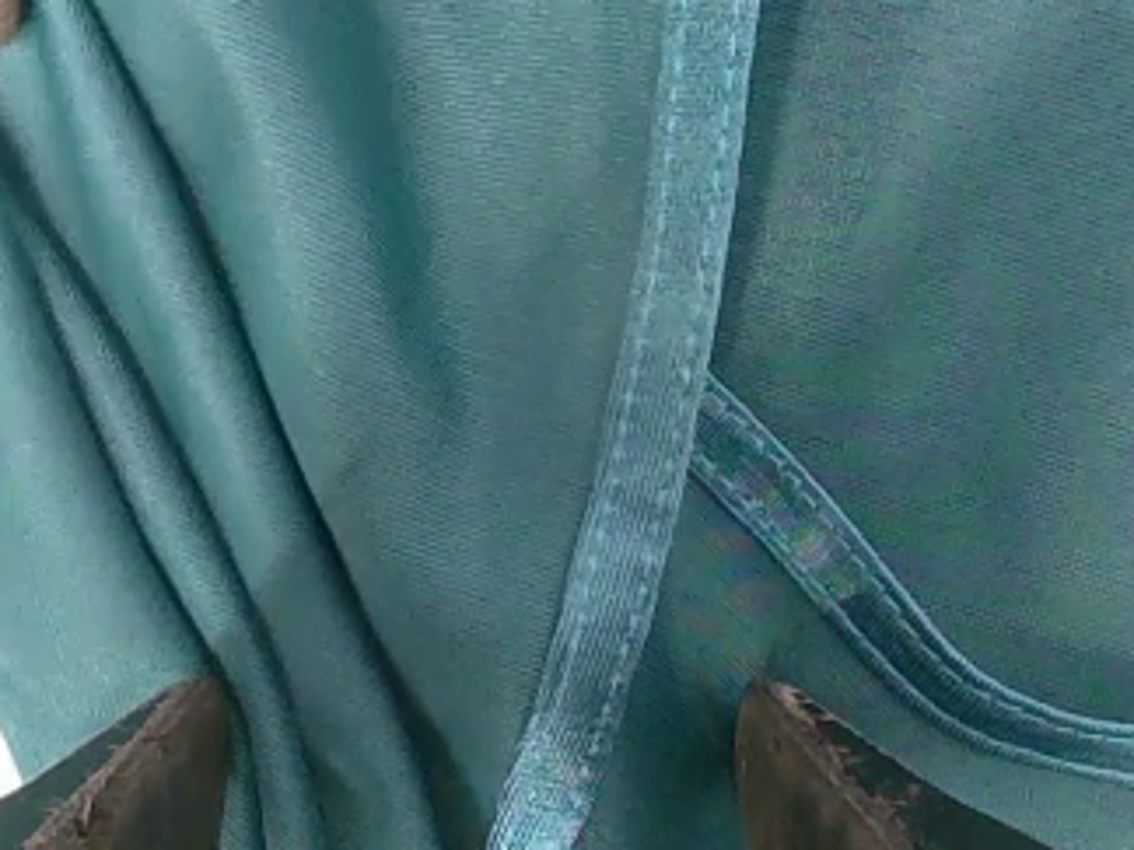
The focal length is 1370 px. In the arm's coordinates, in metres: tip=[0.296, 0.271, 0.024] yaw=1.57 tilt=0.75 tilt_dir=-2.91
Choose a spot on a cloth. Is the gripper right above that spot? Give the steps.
Cloth: at (600, 218)
Spot straight below the gripper: (478, 711)
Error right in the image ≈ 0.013 m
Error up in the image ≈ 0.052 m
Image right, in the arm's axes = (cos(yaw), sin(yaw)) = (cos(1.57), sin(1.57)) = (0.001, 1.000)
Image up, in the arm's axes = (-sin(yaw), cos(yaw)) = (-1.000, 0.001)
Move = error right × image right + error up × image up = 0.013 × (0.001, 1.000) + 0.052 × (-1.000, 0.001) = (-0.052, 0.013) m
New position = tip + move = (0.296, 0.271) + (-0.052, 0.013) = (0.244, 0.284) m
Length of the move = √((-0.052)² + 0.013²) = 0.054 m
Lined up (within 0.02 m)? 0.054 ≥ 0.02, so no
